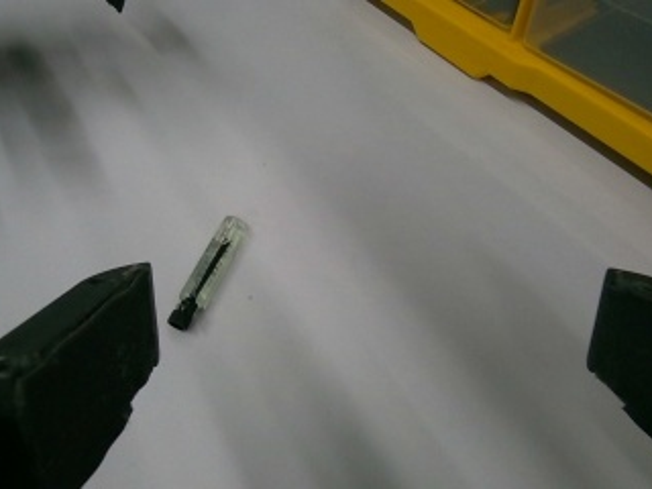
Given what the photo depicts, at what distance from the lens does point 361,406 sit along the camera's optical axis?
0.152 metres

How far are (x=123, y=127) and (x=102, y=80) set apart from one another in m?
0.051

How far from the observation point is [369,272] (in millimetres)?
182

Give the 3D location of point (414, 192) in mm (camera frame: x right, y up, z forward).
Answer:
(41, 24, 204)

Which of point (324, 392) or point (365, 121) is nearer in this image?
point (324, 392)

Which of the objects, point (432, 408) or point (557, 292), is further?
point (557, 292)

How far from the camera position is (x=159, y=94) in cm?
25.8

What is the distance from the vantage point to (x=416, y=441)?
5.69 inches

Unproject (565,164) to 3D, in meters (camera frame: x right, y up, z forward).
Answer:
(0.114, 0.038, 0.209)

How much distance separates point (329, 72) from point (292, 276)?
13.7cm

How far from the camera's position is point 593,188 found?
20.0 centimetres

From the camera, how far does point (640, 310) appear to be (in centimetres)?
7.8

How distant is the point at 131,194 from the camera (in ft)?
0.705

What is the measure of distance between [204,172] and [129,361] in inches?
6.18

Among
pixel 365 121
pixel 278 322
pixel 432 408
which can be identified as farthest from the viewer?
pixel 365 121

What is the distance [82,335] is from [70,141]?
0.705 feet

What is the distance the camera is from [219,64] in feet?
0.890
